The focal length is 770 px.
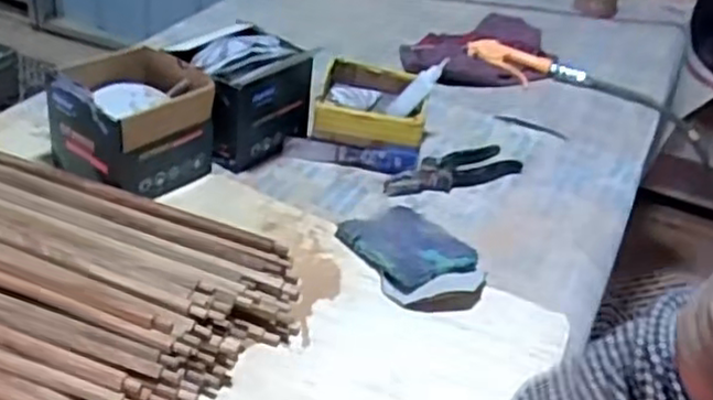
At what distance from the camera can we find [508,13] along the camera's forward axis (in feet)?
4.510

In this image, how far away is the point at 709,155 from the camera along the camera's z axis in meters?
1.931

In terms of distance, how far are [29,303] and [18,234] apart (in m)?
0.074

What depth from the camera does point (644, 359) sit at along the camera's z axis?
0.332 m

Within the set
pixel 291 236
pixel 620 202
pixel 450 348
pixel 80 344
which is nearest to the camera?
pixel 80 344

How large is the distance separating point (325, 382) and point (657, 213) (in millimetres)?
1652

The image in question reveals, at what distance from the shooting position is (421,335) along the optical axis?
2.309 feet

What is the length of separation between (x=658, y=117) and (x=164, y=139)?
0.709m

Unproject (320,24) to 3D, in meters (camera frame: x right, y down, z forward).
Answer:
(-0.066, -0.318, 1.405)

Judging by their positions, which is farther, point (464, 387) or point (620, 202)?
point (620, 202)

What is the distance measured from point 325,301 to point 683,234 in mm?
1538

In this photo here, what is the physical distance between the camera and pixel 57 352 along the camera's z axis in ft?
1.960

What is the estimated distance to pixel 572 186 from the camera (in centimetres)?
94.0

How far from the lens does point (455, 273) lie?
2.508 feet

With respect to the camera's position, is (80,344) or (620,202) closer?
(80,344)

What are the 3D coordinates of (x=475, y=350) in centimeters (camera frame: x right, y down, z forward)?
(10.7, 13.6, 69.1)

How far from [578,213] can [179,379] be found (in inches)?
20.05

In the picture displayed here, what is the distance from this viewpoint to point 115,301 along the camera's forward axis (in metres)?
0.623

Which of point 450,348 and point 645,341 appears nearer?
point 645,341

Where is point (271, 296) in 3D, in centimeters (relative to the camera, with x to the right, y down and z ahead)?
(-7.5, 8.6, 68.1)

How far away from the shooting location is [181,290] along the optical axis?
2.088 ft

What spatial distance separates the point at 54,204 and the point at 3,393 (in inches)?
8.28

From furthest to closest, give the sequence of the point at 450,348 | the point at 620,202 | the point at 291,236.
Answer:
the point at 620,202
the point at 291,236
the point at 450,348
